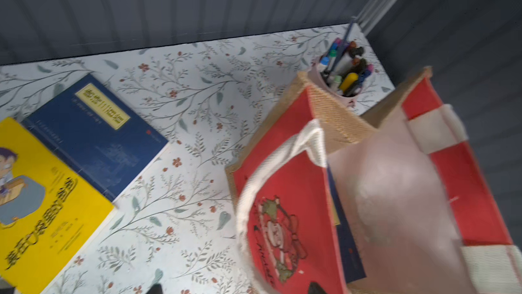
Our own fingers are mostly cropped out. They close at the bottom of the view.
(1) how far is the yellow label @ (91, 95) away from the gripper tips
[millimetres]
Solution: 410 millimetres
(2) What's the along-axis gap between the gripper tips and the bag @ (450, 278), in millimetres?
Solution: 80 millimetres
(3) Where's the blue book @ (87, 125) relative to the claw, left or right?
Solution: left
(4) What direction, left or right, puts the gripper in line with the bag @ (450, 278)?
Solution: right
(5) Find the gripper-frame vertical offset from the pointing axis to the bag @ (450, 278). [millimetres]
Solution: 93 millimetres down
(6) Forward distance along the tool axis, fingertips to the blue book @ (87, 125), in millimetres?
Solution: 290 millimetres
